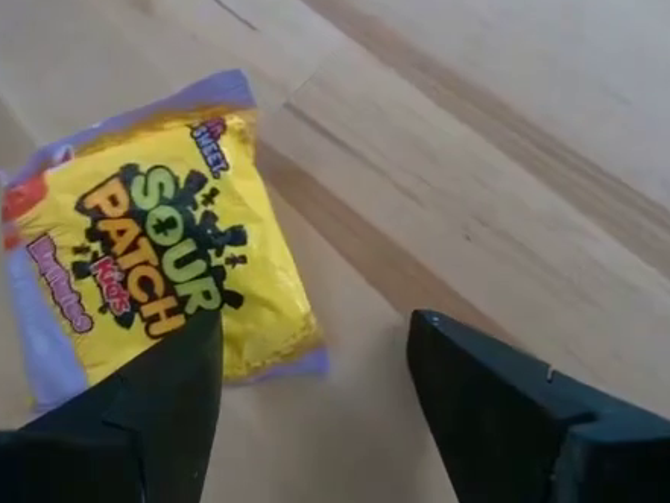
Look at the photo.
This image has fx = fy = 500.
### Would the horizontal pixel coordinate of the centre be smaller than that of the yellow candy packet near (145, 243)?
no

### Which half, bottom or top, does the yellow candy packet near (145, 243) occupy after the frame is given a three-quarter turn anticlockwise?
top

